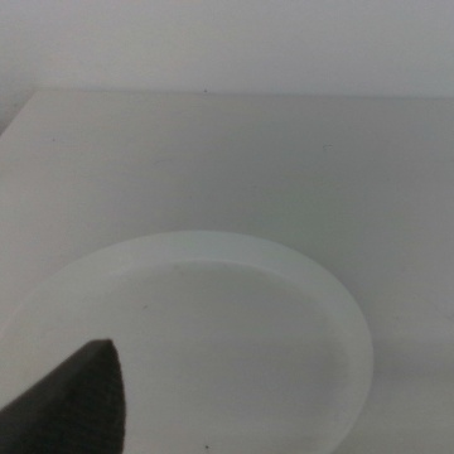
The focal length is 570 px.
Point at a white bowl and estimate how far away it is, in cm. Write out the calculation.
Location: (182, 329)
Endpoints: (0, 342), (371, 342)
Span in pixels = 371 − 0 = 371 px
Physical span ≈ 19.8 cm
Distance = focal length × physical span / span in pixels = 570 × 19.8 / 371 = 30.4 cm
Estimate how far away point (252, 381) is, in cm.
30.1
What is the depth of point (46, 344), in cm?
31.7
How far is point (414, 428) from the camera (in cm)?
28.2
